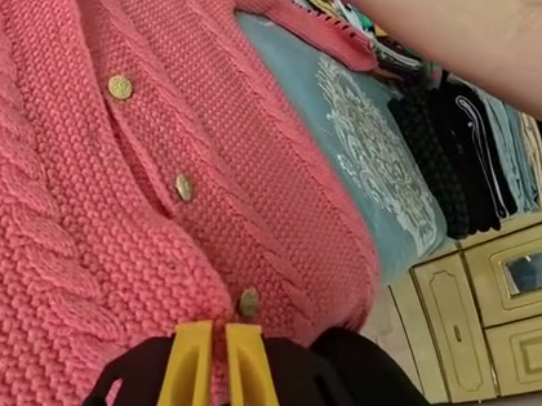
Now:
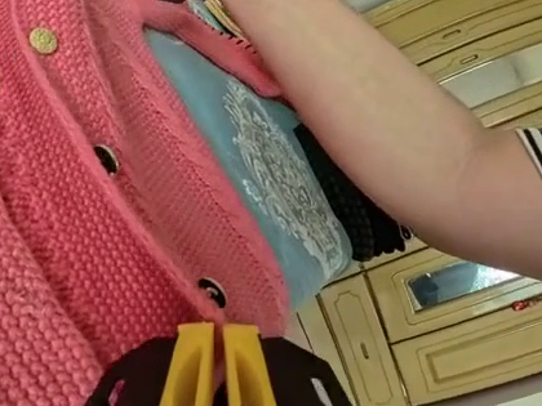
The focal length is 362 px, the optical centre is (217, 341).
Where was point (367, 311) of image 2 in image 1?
[462, 292]
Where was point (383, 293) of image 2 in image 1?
[480, 274]
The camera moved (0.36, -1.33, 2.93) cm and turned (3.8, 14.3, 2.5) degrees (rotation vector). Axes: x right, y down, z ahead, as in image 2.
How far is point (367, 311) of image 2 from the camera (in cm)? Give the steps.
In image 1: (462, 292)
Lens distortion: too large to triangulate
Estimated depth ≈ 153.5 cm
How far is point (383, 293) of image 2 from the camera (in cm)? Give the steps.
In image 1: (480, 274)
Lens distortion: too large to triangulate
Estimated depth ≈ 146.4 cm
